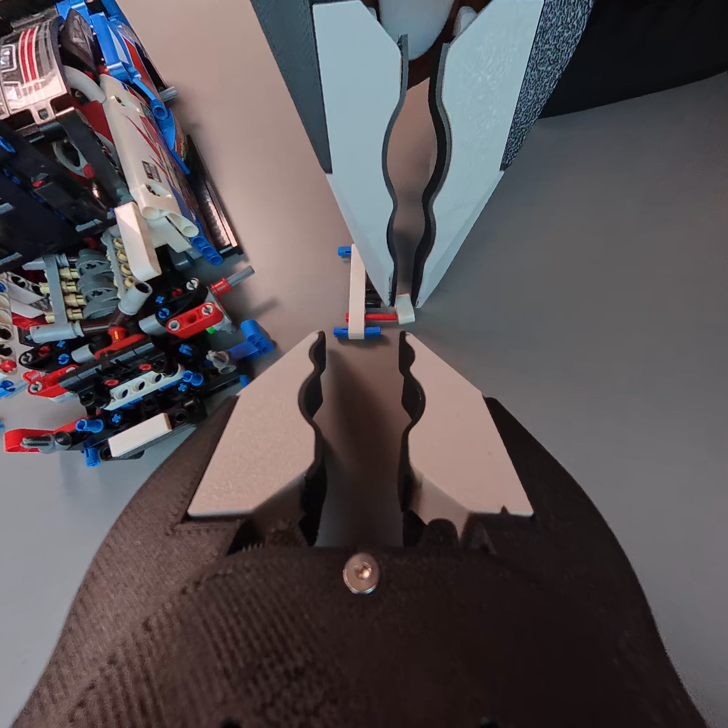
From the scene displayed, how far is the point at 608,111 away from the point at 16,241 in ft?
1.03

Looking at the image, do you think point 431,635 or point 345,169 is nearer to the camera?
point 431,635

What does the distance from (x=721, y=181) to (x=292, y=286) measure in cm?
24.2

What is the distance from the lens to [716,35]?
17.3 cm

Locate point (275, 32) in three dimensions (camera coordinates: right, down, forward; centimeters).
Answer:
(-2.5, -9.4, 8.7)

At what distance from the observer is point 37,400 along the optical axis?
0.16 metres

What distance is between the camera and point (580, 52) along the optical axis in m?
0.17

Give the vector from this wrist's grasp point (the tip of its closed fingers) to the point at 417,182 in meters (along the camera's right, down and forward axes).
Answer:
(0.032, -0.095, 0.031)

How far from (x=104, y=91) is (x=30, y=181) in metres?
0.08

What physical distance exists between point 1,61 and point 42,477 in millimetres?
185

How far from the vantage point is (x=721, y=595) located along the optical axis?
0.385 feet

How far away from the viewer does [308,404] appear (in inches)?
3.93

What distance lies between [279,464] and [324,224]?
0.15 metres

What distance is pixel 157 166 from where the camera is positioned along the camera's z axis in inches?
5.81

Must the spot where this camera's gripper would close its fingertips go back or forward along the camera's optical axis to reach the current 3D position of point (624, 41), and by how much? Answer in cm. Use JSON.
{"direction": "forward", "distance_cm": 2.0}

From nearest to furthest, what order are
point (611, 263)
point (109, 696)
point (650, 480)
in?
1. point (109, 696)
2. point (650, 480)
3. point (611, 263)

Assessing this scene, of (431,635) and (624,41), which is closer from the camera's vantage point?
(431,635)

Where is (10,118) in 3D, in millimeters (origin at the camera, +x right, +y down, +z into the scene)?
(-142, -98, 122)

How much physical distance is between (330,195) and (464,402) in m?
0.16

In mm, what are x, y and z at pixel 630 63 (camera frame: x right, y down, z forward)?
(152, -171, 174)

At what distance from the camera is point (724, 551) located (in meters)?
0.12

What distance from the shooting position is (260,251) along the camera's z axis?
17.8 cm

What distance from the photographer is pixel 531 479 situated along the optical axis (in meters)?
0.07

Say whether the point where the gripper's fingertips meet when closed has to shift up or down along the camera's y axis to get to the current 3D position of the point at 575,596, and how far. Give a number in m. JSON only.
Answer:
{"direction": "down", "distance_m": 0.053}

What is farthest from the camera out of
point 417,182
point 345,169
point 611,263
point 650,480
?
point 417,182

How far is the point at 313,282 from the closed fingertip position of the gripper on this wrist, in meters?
0.04

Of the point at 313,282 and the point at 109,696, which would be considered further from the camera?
the point at 313,282
